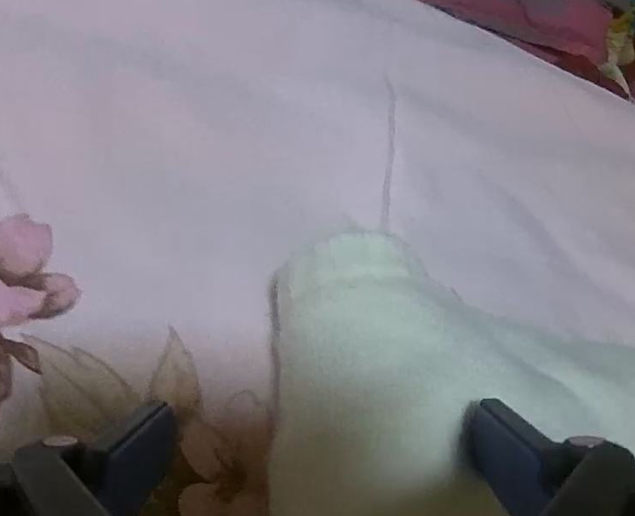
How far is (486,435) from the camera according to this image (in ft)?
0.46

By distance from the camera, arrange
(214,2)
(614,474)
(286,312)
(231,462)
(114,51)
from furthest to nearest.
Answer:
(214,2)
(114,51)
(286,312)
(231,462)
(614,474)

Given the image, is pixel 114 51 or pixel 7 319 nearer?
pixel 7 319

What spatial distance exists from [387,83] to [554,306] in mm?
134

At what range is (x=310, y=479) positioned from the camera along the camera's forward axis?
15.2cm

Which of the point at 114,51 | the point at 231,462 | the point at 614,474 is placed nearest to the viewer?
the point at 614,474

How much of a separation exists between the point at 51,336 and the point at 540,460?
0.13 metres

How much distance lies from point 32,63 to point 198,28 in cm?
8.1

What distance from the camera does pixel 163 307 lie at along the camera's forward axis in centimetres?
18.4

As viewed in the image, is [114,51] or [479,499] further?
[114,51]

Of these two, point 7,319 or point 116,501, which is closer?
point 116,501

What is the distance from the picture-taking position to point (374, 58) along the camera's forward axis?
12.27 inches

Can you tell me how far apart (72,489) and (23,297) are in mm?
95

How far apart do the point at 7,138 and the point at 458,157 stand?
0.20m

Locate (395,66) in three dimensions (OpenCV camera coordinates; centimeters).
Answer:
(4.0, -9.8, 31.5)

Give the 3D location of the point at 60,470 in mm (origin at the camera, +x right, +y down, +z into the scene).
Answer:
(-41, 33, 90)

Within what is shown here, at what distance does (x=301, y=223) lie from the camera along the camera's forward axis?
0.23m

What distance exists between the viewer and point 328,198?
0.24 m

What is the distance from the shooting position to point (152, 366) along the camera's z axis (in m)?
0.17

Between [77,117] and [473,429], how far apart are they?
0.538 feet

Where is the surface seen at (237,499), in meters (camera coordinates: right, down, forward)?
(-0.022, 0.066, 0.164)

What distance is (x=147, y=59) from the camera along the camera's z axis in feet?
0.79

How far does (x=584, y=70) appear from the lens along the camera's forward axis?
3.852 ft
